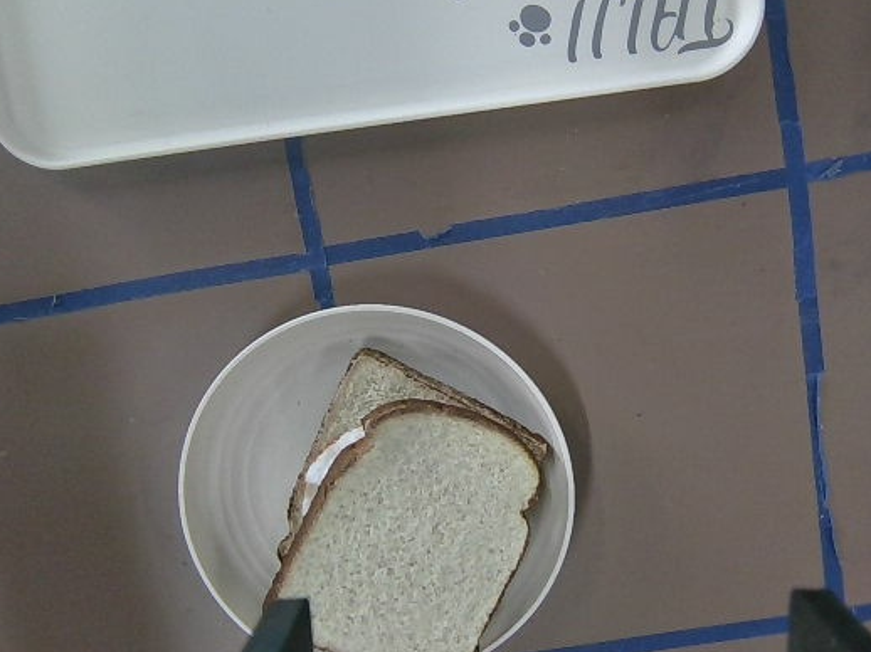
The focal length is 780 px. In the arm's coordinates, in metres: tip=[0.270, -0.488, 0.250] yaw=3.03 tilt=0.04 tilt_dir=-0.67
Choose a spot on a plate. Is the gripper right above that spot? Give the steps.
Plate: pixel (254, 425)
Spot straight below the gripper: (528, 401)
Offset right in the image ~ -0.142 m
Offset up in the image ~ -0.013 m
Image right, in the arm's axes = (cos(yaw), sin(yaw)) = (cos(3.03), sin(3.03)) = (-0.994, 0.111)
Image up, in the arm's axes = (-sin(yaw), cos(yaw)) = (-0.111, -0.994)
Move = offset right * image right + offset up * image up = -0.142 * (-0.994, 0.111) + (-0.013) * (-0.111, -0.994) = (0.143, -0.003) m
Goal = tip + move = (0.270, -0.488) + (0.143, -0.003) = (0.413, -0.491) m
Length of the move = sqrt(0.143**2 + (-0.003)**2) = 0.143 m
Lined up (within 0.02 m)? 0.143 >= 0.02, so no
